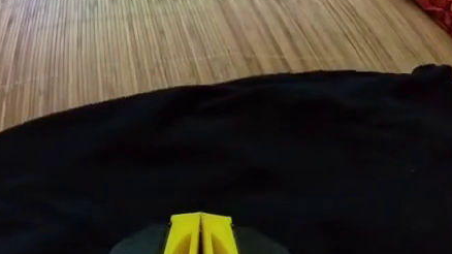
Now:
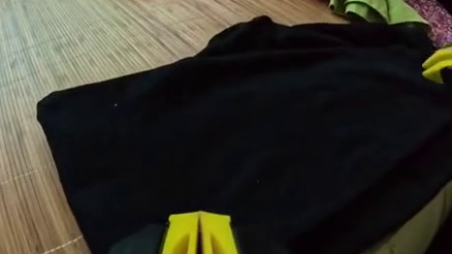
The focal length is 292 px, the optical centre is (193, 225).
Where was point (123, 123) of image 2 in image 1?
[364, 110]
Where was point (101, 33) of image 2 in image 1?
[315, 6]
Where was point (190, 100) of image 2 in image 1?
[405, 114]
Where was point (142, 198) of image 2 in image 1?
[379, 179]
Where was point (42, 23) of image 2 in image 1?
out of view
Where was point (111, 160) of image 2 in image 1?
[359, 138]
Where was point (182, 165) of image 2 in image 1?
[401, 165]
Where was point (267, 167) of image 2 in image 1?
[444, 191]
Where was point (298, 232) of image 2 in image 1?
out of view
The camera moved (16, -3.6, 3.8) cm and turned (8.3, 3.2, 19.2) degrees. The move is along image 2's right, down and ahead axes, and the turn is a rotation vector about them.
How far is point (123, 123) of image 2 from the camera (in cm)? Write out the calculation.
In image 1: (364, 110)
Lens distortion: too large to triangulate
Depth by eye ≈ 21.2 cm
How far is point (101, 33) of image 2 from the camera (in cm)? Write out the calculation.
In image 1: (315, 6)
Lens distortion: too large to triangulate
Depth by eye ≈ 30.6 cm
